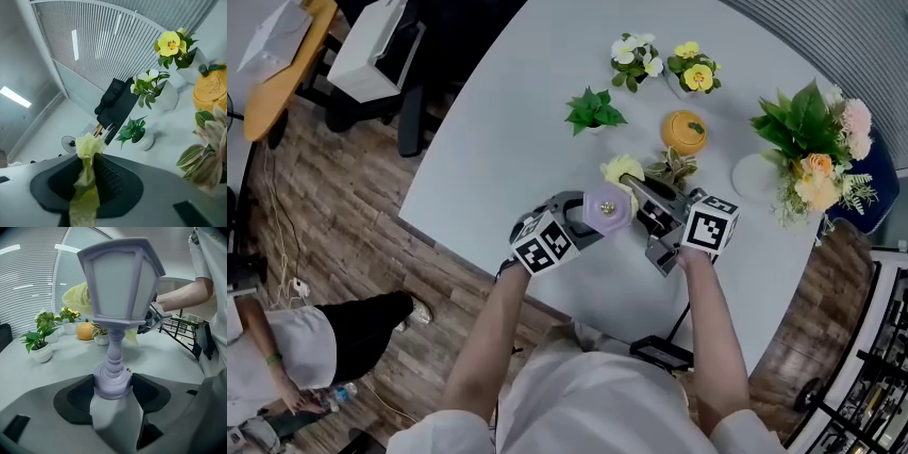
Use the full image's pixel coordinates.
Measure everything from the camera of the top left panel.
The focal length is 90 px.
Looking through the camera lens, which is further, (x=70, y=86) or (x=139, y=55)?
(x=70, y=86)

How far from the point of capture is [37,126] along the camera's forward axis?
8.854 ft

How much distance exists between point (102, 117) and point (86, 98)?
33.33 inches

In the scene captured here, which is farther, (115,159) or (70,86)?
(70,86)

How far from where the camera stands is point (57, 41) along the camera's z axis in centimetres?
83.8

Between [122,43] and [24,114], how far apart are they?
3.577m

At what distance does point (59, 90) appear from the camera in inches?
119.21

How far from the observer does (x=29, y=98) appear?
1.912 metres

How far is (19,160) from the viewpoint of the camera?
2.040 meters

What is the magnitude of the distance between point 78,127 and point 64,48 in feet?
9.241

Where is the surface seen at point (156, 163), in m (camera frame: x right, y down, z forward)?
(0.101, 0.109, 0.181)

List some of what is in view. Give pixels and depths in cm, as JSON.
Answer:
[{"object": "pale yellow cloth", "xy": [86, 185], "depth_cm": 8.4}]

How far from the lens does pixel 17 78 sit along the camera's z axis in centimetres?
120.7

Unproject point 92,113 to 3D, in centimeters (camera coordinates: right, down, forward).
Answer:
(-73.2, 0.2, 296.2)

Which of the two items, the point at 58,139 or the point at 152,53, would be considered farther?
the point at 58,139

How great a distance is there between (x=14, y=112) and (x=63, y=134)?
6.559 feet

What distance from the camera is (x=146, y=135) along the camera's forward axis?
22.5cm

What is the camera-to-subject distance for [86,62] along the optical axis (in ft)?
3.310
